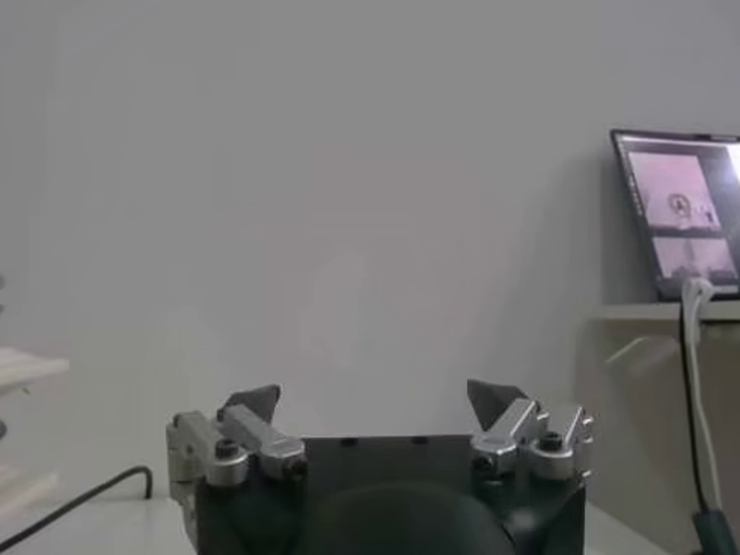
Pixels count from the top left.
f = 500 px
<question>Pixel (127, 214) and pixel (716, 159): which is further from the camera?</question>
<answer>Pixel (716, 159)</answer>
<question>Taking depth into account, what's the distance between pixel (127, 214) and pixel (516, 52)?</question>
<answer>0.566 meters</answer>
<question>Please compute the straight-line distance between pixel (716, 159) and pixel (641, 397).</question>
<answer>0.363 meters</answer>
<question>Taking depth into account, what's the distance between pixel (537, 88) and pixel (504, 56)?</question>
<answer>0.064 meters</answer>
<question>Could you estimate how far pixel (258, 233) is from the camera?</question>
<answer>0.623 meters</answer>
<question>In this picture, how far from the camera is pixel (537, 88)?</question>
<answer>0.705 meters</answer>
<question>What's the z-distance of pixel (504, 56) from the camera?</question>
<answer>0.700 meters</answer>
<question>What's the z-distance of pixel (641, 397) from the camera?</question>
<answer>0.656 meters</answer>
